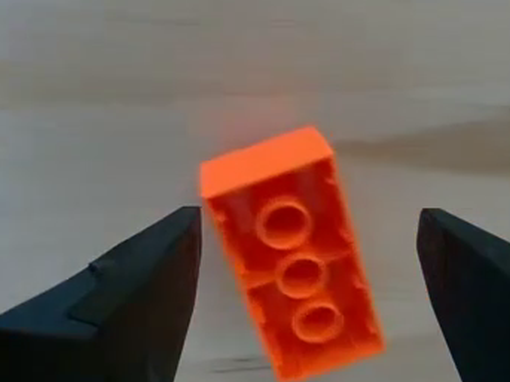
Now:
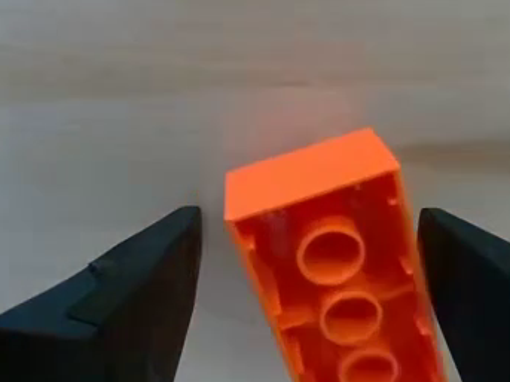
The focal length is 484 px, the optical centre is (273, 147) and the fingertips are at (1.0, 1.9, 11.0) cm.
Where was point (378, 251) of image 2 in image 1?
[321, 222]
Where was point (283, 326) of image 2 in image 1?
[248, 286]
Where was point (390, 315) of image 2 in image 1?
[332, 274]
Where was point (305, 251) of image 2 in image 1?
[264, 223]
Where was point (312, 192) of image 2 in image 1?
[268, 174]
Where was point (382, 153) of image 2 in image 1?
[321, 144]
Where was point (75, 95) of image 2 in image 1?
[68, 103]
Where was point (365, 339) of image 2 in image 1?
[313, 294]
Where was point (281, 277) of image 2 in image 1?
[245, 243]
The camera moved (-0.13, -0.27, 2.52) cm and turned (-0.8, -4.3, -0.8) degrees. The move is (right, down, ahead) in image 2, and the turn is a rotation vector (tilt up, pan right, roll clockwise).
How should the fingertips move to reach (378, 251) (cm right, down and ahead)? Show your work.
In image 1: (321, 222)
Lens distortion: small
Without the rotation = (321, 222) rotated by (0.8, 4.3, 0.8) degrees = (357, 217)
Disparity in y = 217 - 251 = -34 px
Pixels from centre = 217 - 147 = 70 px
Depth = (focal length * move down - pixels from centre * move ahead) / disparity = (484 * (-0.27) - 70 * 2.52) / (-34) = (-130.68 - 176.4) / (-34) = -307.08 / (-34) = 9.0 cm
Right of the camera = (x - centre x) * depth / focal length = (378 - 273) * 9.0 / 484 = 2.0 cm
Down from the camera = (y - centre y) * depth / focal length = (251 - 147) * 9.0 / 484 = 1.9 cm
Offset = (right, down, depth) - fingertips = (2.0, 1.9, 9.0) - (1.0, 1.9, 11.0) = (1.0, 0.0, -2.0) cm
Would closing now pinch that exact spot? yes
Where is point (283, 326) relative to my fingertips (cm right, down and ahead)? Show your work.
In image 1: (248, 286)
Lens distortion: small
Without the rotation = (248, 286) rotated by (0.8, 4.3, 0.8) degrees = (282, 278)
Disparity in y = 278 - 326 = -48 px
Pixels from centre = 278 - 147 = 131 px
Depth = (focal length * move down - pixels from centre * move ahead) / disparity = (484 * (-0.27) - 131 * 2.52) / (-48) = (-130.68 - 330.12) / (-48) = -460.8 / (-48) = 9.6 cm
Right of the camera = (x - centre x) * depth / focal length = (283 - 273) * 9.6 / 484 = 0.2 cm
Down from the camera = (y - centre y) * depth / focal length = (326 - 147) * 9.6 / 484 = 3.6 cm
Offset = (right, down, depth) - fingertips = (0.2, 3.6, 9.6) - (1.0, 1.9, 11.0) = (-0.8, 1.7, -1.4) cm
Would closing now pinch that exact spot? maybe
